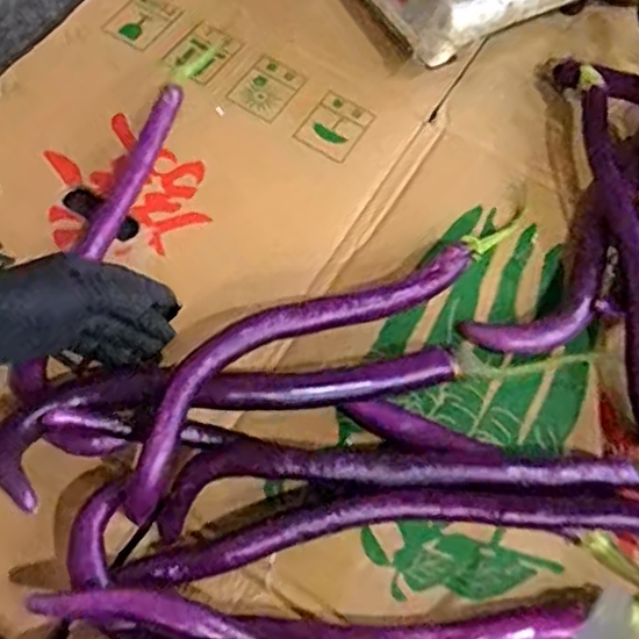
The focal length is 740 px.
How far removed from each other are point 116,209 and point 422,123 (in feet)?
0.894

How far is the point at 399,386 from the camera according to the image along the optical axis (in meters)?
0.493

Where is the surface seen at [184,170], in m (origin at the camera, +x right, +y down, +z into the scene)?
(-0.108, -0.120, 0.579)

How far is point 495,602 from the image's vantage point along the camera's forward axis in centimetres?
48.3

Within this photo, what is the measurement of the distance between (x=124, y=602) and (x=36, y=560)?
3.52 inches

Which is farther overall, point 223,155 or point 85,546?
point 223,155

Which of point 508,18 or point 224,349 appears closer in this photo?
point 224,349

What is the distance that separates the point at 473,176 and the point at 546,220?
0.069m

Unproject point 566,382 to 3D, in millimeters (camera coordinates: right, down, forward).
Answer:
(176, 43, 549)

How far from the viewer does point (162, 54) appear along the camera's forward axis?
62.9cm

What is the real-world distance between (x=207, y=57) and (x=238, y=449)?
31.9 centimetres

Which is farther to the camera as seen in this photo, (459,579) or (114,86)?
(114,86)

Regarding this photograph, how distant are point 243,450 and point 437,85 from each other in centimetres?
37.2

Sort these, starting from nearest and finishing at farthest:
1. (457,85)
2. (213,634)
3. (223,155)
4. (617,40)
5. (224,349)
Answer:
(213,634) → (224,349) → (223,155) → (457,85) → (617,40)

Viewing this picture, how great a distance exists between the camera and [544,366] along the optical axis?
539 millimetres

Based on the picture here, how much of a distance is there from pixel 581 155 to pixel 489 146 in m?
0.078

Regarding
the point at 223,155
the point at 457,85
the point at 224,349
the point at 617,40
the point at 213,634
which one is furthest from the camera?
the point at 617,40

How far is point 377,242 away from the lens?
1.919 ft

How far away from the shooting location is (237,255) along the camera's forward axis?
0.560 metres

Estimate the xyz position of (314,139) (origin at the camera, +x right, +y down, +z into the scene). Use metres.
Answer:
(-0.004, -0.152, 0.615)

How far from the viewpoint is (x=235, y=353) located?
47.2 centimetres

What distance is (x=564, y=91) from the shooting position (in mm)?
654

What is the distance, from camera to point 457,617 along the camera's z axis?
1.567 feet
